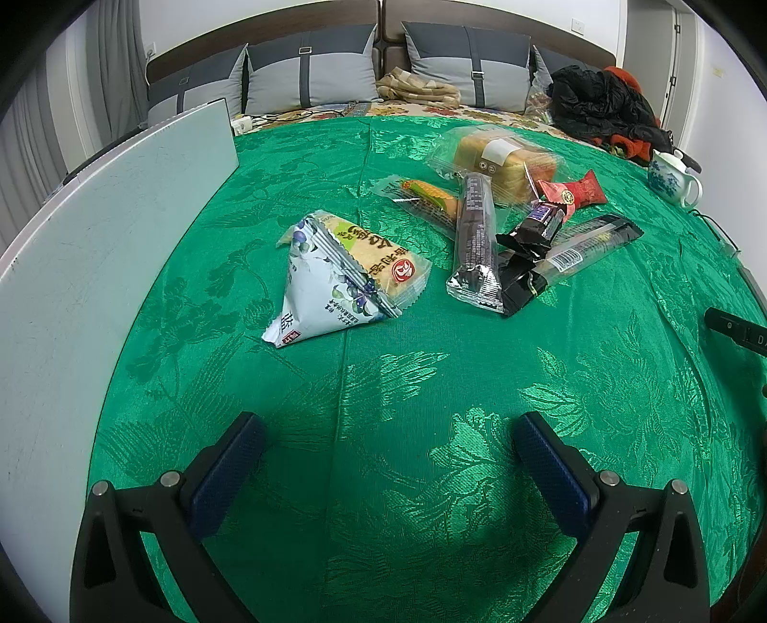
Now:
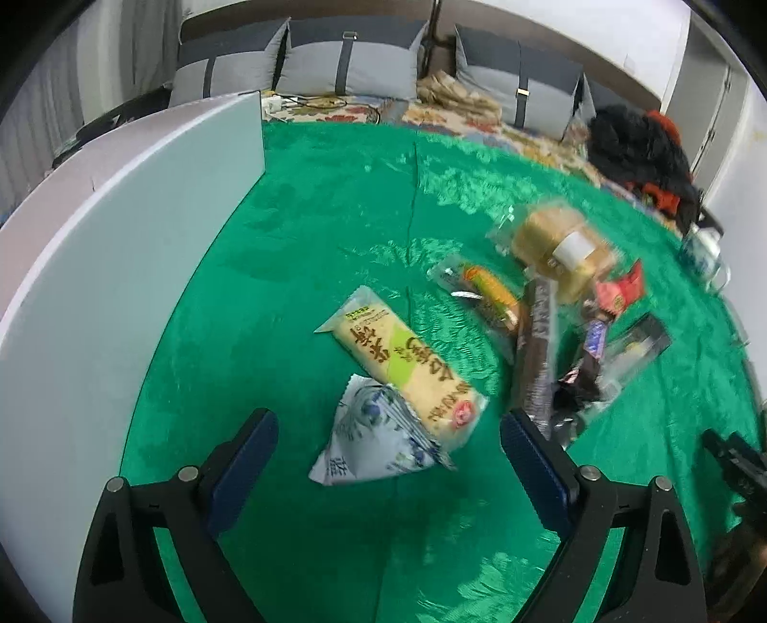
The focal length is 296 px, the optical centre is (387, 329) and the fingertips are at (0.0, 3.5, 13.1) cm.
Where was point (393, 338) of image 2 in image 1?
[337, 227]
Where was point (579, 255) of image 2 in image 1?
[505, 151]
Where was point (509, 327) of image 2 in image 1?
[449, 215]
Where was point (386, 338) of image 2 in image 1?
[331, 228]
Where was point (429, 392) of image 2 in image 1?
[369, 256]
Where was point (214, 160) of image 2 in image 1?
[192, 151]
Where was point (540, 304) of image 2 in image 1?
[471, 188]
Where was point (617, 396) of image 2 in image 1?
[580, 263]
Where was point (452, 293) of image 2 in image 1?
[394, 200]
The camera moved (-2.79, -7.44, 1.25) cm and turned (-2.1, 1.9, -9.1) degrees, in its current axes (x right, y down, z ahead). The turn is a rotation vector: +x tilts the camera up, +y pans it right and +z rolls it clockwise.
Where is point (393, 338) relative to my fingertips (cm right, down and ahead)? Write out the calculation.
Match in image 1: (337, 227)
Lens distortion: small
With the camera's turn undone = (337, 227) rotated by (2.1, -1.9, 9.1) degrees = (344, 207)
Shift in y = 207 - 338 = -131 px
Pixels from centre = 207 - 329 = -122 px
Depth = (focal length * move down - pixels from centre * move ahead) / shift = (296 * (-7.44) - (-122) * 1.25) / (-131) = (-2202.24 - (-152.5)) / (-131) = -2049.74 / (-131) = 15.6 cm
Right of the camera = (x - centre x) * depth / focal length = (393 - 387) * 15.6 / 296 = 0.3 cm
Down from the camera = (y - centre y) * depth / focal length = (338 - 329) * 15.6 / 296 = 0.5 cm
Offset = (right, down, depth) - fingertips = (0.3, 0.5, 15.6) - (0.0, 3.5, 13.1) = (0.3, -3.0, 2.5) cm
Is that point where the fingertips would close? no
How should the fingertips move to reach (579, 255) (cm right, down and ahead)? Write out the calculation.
Match in image 1: (505, 151)
Lens distortion: too large to triangulate
Depth: about 16.8 cm
Right of the camera: about 13.3 cm
Down from the camera: about -5.1 cm
Offset = (right, down, depth) - fingertips = (13.3, -5.1, 16.8) - (0.0, 3.5, 13.1) = (13.3, -8.6, 3.7) cm
Is that point where the fingertips would close? no
